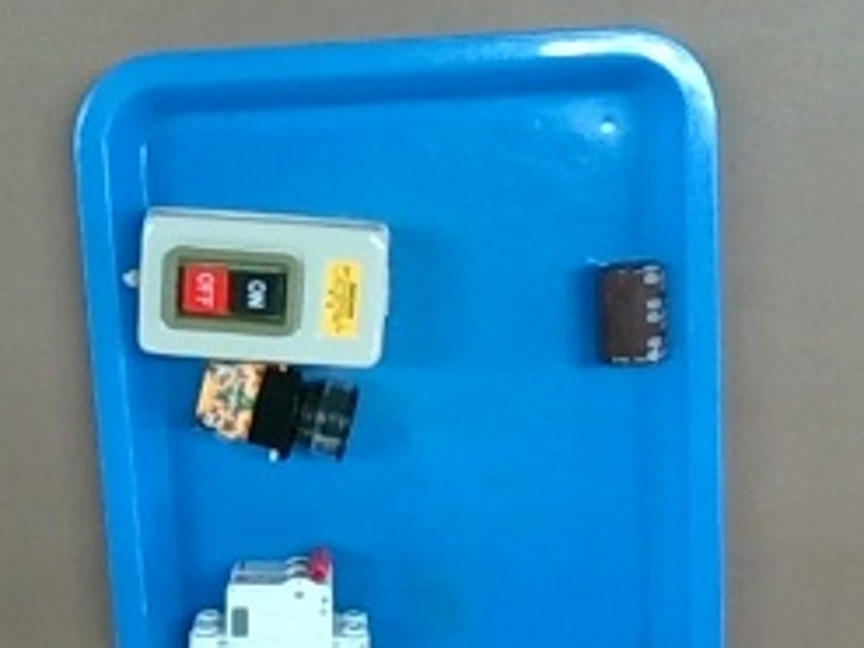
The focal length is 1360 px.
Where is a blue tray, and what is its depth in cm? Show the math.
Location: (519, 513)
Edges: (98, 440), (720, 405)
Span in pixels = √((720 - 98)² + (440 - 405)²) = 623 px
Physical span ≈ 26.4 cm
Distance = focal length × physical span / span in pixels = 1360 × 26.4 / 623 = 57.6 cm
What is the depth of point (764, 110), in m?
0.58
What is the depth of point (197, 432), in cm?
60.3
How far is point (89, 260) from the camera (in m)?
0.56
